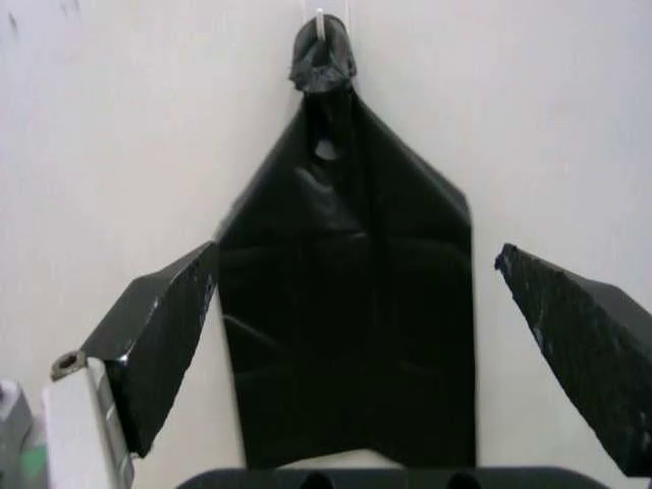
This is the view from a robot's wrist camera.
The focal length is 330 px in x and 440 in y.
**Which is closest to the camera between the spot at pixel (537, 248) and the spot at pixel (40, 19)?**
the spot at pixel (537, 248)

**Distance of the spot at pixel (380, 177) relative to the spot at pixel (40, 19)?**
0.48 m

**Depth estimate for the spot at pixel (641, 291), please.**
0.35 m

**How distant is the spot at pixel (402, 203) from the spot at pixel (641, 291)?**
0.26 m

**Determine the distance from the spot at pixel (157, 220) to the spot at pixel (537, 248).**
0.48 m

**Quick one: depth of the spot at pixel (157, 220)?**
0.46 m

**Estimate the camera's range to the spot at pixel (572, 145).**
0.34 m

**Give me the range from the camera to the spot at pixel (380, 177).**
0.35 m

